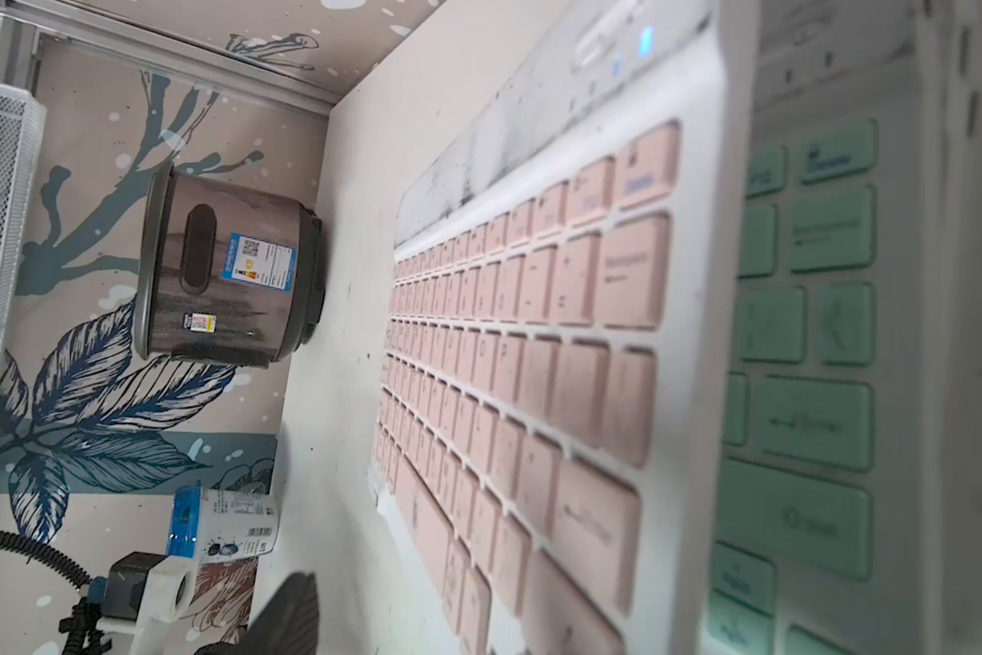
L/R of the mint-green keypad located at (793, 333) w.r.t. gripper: Right.
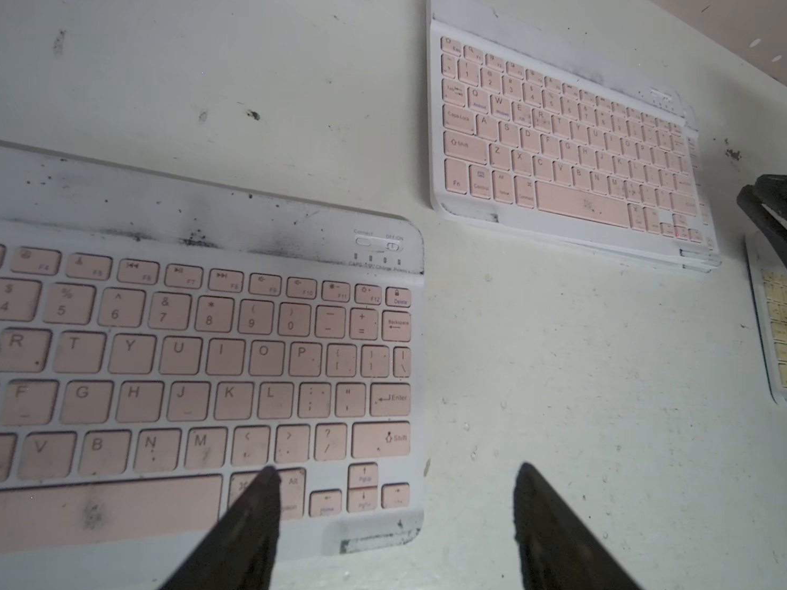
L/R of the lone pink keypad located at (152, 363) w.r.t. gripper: Left.
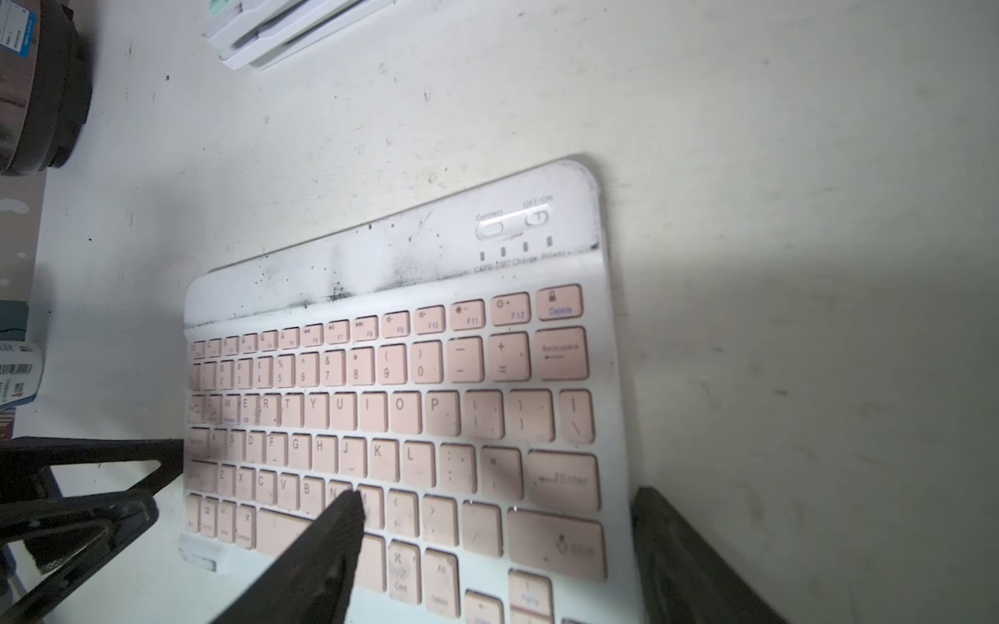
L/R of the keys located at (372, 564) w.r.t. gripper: Left.
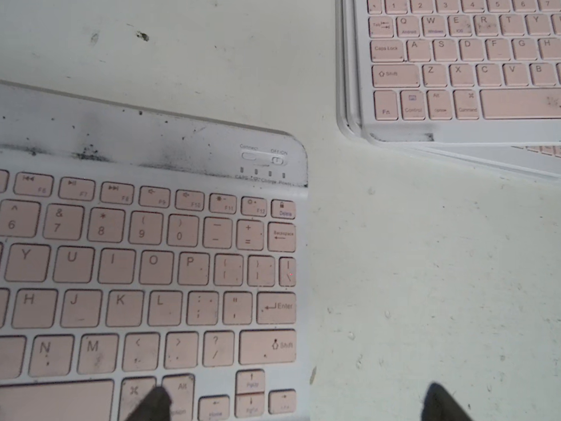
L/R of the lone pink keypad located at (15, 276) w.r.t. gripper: Left.
